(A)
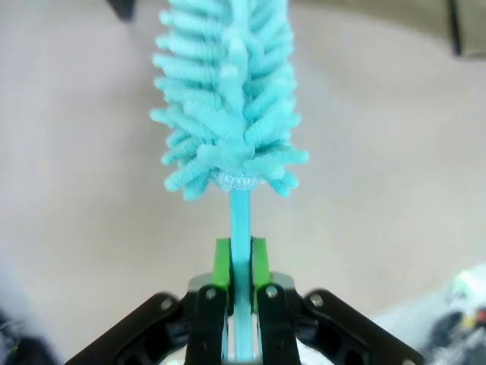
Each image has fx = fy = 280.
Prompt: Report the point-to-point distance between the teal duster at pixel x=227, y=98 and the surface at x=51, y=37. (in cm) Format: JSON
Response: {"value_cm": 20.5}

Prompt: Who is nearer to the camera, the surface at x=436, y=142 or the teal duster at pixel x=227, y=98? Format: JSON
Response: {"value": "teal duster at pixel x=227, y=98"}

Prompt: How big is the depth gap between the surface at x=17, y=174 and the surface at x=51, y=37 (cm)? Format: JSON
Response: {"value_cm": 2.7}

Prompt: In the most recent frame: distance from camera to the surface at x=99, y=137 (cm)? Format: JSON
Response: {"value_cm": 22.0}

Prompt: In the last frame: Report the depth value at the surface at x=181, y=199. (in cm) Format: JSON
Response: {"value_cm": 25.2}

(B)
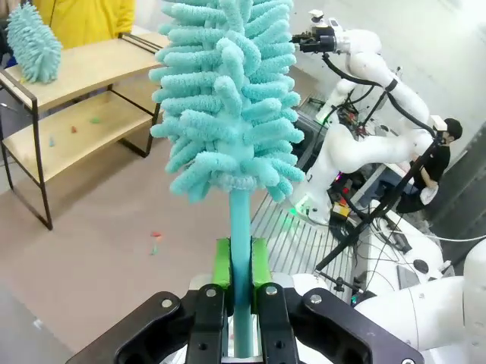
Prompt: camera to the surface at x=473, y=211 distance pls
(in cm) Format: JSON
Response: {"value_cm": 243.5}

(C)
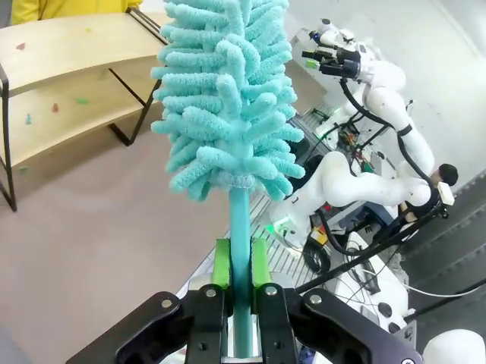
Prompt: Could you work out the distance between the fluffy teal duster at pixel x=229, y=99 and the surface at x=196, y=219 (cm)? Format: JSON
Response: {"value_cm": 70.3}

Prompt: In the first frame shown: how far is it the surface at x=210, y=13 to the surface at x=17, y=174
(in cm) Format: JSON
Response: {"value_cm": 23.9}

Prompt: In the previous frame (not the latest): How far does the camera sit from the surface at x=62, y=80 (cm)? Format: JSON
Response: {"value_cm": 42.4}

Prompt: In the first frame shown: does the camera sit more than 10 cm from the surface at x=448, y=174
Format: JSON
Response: {"value": true}

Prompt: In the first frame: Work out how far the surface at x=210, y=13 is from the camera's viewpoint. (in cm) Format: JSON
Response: {"value_cm": 11.6}

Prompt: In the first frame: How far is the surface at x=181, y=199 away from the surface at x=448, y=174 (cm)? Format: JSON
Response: {"value_cm": 35.8}

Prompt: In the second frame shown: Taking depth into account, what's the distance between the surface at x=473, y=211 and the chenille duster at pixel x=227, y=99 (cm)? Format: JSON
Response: {"value_cm": 359.9}

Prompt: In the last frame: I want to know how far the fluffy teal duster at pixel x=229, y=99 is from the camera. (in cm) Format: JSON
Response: {"value_cm": 11.4}

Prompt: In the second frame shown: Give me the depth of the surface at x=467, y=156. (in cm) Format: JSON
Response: {"value_cm": 295.0}

